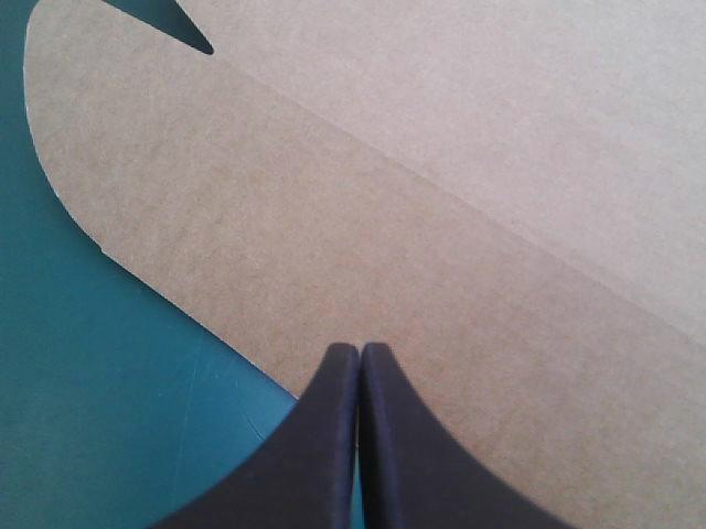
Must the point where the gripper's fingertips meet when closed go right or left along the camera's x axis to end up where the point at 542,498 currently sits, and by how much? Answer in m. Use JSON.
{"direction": "right", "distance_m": 0.064}

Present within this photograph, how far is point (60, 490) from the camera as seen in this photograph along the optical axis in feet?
0.66

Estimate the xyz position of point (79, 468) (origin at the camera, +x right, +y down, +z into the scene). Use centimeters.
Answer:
(-10.0, 8.5, 20.3)

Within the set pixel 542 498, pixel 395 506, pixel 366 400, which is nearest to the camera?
pixel 395 506

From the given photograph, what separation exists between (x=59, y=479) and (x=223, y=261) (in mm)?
99

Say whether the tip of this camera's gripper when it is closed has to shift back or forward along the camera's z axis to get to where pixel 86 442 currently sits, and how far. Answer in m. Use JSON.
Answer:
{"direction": "forward", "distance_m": 0.083}

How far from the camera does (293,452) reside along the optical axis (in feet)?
0.25

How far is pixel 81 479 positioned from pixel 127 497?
0.02m

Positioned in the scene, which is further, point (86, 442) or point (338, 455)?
point (86, 442)

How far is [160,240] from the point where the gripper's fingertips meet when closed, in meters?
0.13

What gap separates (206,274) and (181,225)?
24 mm

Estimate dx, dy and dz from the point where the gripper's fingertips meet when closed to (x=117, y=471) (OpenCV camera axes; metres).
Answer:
(-0.087, 0.053, 0.079)

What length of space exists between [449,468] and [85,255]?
199 millimetres

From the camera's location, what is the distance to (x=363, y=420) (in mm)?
98

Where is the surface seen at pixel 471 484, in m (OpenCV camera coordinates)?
(0.015, 0.031, 0.069)

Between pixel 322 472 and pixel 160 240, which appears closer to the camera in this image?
pixel 322 472

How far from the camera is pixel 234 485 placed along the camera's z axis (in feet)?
0.22

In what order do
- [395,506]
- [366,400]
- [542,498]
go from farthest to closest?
[542,498] > [366,400] > [395,506]

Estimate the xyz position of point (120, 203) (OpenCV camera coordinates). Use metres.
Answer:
(-0.097, -0.015, 0.230)

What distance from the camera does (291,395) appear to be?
0.21 m

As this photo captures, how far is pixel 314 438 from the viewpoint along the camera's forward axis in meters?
0.08

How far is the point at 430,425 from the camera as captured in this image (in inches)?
3.35

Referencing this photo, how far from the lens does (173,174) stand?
0.758 feet

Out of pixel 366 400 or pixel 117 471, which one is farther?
pixel 117 471

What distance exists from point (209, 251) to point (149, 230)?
0.03 meters

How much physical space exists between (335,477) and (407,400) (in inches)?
1.01

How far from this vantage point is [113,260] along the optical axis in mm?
227
